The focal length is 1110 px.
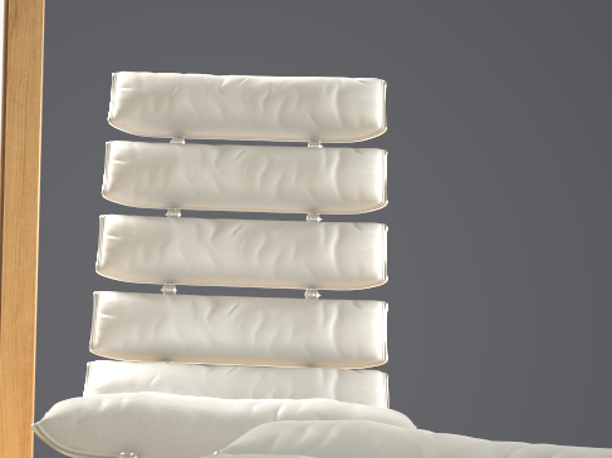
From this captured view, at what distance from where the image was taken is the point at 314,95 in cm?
226

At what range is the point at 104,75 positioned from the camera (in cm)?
260

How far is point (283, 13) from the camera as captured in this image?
2.69 meters

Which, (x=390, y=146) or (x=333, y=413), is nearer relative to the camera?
(x=333, y=413)

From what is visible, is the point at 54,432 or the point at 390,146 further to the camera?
the point at 390,146

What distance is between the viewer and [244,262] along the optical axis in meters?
2.14

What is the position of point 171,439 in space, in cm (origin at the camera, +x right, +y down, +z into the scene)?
(-19, 30, 156)

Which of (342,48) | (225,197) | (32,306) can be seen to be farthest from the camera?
(342,48)

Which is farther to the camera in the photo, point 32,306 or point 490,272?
point 490,272

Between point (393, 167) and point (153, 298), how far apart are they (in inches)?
34.0

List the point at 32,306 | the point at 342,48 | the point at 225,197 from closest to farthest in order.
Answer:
the point at 225,197 < the point at 32,306 < the point at 342,48

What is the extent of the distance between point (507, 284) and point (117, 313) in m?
1.12

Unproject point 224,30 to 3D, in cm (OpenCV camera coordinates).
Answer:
(-20, -47, 266)

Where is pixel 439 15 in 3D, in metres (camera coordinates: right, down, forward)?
(0.32, -0.52, 2.77)

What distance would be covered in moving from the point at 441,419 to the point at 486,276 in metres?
0.37

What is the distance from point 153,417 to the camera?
5.16 feet

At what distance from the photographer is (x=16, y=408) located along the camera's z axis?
2.53 m

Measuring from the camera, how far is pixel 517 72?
2.82 m

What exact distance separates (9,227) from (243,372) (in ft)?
2.61

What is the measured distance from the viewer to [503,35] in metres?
2.81

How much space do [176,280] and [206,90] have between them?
39 cm

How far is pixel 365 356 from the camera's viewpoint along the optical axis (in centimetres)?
211

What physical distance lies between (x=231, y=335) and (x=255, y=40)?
88 cm
